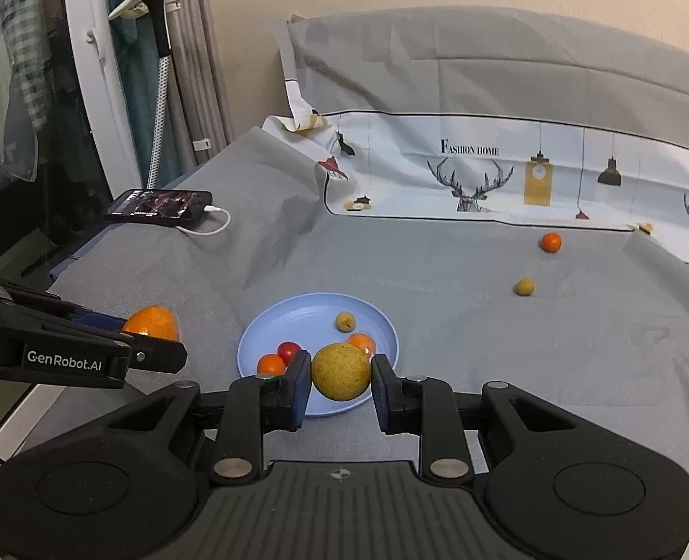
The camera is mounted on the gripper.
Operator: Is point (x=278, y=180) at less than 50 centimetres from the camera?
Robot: no
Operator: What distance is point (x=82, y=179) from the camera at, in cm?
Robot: Roughly 140.7 centimetres from the viewpoint.
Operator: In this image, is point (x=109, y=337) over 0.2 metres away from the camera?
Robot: no
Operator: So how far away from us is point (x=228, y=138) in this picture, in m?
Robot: Approximately 1.147 metres.
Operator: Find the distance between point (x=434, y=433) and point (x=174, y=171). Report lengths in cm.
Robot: Around 108.5 centimetres.
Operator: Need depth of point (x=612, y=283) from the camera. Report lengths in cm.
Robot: Point (x=612, y=283) sits about 51.2 centimetres away.
